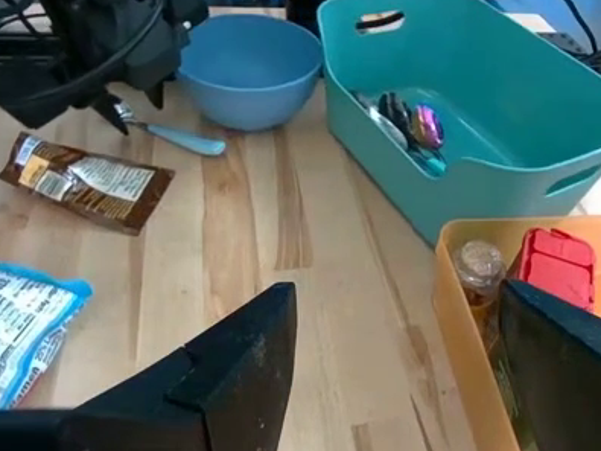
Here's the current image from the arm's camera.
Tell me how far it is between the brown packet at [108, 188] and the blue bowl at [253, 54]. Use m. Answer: 0.213 metres
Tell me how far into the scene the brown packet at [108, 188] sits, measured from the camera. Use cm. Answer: 41.6 centimetres
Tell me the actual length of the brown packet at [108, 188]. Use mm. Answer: 119 millimetres
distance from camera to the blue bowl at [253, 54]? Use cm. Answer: 53.0 centimetres
